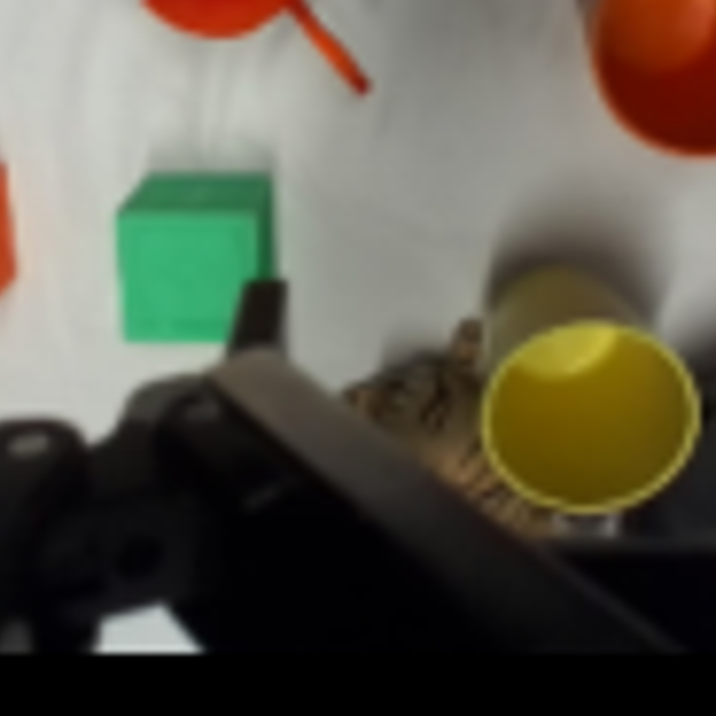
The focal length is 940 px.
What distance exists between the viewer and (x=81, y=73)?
39.3cm

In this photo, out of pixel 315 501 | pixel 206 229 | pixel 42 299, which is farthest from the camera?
pixel 42 299

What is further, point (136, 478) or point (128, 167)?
point (128, 167)

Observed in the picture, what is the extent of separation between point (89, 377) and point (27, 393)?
33mm

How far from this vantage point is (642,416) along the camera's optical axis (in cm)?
39.9

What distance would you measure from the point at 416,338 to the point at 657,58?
16.6 centimetres

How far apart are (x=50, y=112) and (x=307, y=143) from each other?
114mm

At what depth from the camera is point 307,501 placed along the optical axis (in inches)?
3.69

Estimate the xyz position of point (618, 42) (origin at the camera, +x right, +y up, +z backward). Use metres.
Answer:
(0.109, 0.131, -0.377)

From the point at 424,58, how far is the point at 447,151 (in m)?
0.043

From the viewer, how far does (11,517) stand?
9.3cm

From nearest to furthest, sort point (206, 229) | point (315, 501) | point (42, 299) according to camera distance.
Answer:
point (315, 501) < point (206, 229) < point (42, 299)

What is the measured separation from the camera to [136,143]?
40.7 centimetres

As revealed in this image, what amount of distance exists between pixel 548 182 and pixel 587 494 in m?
0.131

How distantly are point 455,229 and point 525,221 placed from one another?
0.031m

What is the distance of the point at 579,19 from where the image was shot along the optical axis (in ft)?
1.224

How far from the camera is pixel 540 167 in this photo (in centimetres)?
40.5

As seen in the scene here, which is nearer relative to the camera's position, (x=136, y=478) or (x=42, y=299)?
(x=136, y=478)

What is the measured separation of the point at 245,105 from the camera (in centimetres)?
39.7

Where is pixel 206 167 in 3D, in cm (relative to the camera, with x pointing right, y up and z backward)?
(-6.8, 8.4, -41.1)

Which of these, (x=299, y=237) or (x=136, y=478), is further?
(x=299, y=237)

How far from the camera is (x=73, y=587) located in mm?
106

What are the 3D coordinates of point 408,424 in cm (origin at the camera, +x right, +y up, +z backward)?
(2.3, -2.8, -43.6)
